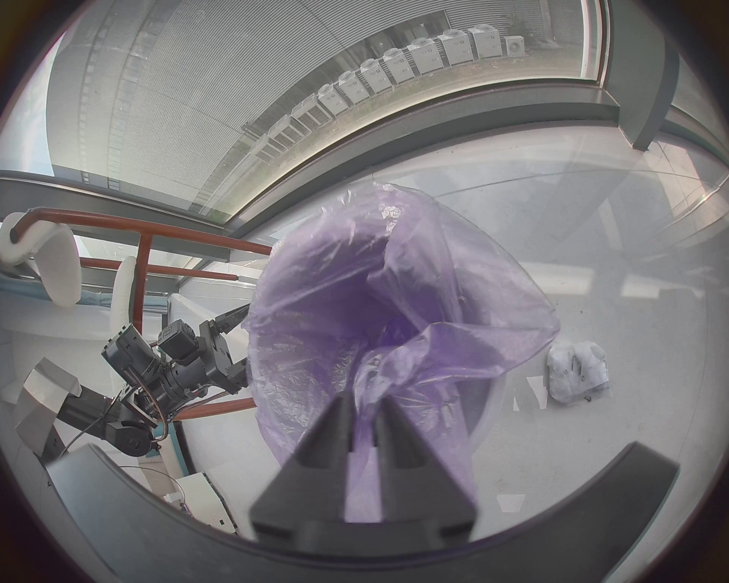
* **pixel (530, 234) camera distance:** 10.6 in
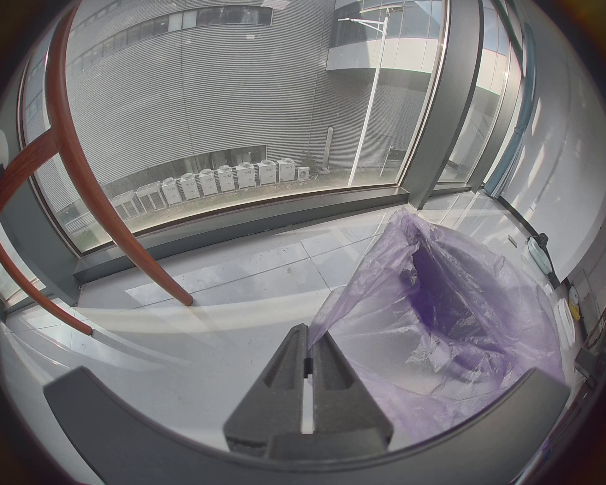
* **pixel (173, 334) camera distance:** 10.1 in
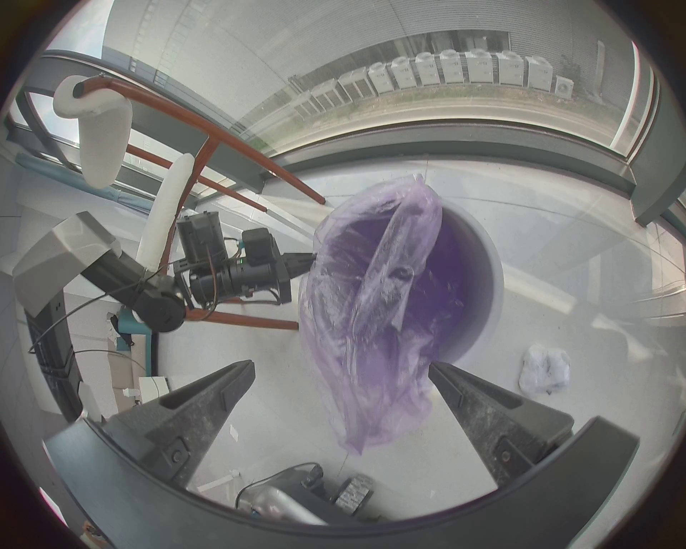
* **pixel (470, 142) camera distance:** 13.2 in
